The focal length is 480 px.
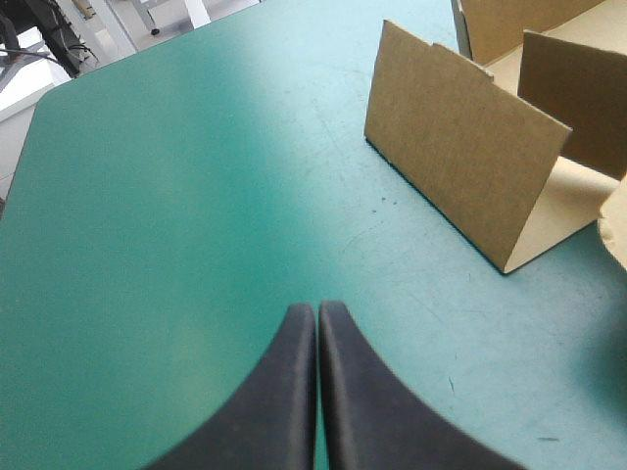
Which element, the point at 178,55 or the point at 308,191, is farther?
the point at 178,55

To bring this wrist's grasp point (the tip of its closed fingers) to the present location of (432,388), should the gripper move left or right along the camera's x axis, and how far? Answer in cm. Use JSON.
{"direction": "right", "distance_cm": 6.5}

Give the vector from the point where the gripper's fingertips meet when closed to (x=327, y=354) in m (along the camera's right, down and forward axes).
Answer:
(0.002, -0.004, -0.028)

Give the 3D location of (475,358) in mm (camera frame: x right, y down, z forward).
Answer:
(92, 82, 270)

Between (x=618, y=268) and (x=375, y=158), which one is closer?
(x=618, y=268)

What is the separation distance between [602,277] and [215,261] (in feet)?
0.845

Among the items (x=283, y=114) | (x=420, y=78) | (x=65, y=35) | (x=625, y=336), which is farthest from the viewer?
(x=65, y=35)

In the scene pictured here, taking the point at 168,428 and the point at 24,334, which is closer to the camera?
the point at 168,428

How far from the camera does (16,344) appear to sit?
14.81 inches

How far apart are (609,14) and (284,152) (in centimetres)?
31.8

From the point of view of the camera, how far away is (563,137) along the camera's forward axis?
239mm

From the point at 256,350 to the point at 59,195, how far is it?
306 millimetres

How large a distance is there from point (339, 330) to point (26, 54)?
56.08 inches

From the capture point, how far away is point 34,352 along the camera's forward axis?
0.365m

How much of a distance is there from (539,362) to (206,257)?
239mm

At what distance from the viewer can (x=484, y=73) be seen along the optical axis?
0.277m

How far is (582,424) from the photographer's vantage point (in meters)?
0.236

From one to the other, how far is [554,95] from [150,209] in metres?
0.333

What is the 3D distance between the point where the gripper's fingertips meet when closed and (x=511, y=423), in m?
0.176

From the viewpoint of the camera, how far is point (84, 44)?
2189 millimetres

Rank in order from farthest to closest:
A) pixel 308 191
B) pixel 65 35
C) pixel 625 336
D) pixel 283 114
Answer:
pixel 65 35 > pixel 283 114 > pixel 308 191 > pixel 625 336

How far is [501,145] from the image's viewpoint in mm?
277

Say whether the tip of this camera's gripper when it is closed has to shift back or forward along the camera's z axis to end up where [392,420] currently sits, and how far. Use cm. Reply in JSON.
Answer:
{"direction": "back", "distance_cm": 5.1}

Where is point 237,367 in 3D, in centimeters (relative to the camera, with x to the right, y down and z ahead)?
(-4.5, 9.9, 30.8)

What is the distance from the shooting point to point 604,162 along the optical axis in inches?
11.92

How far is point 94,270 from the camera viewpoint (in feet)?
1.332

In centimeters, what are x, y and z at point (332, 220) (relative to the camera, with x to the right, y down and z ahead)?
(1.8, 0.8, 36.7)
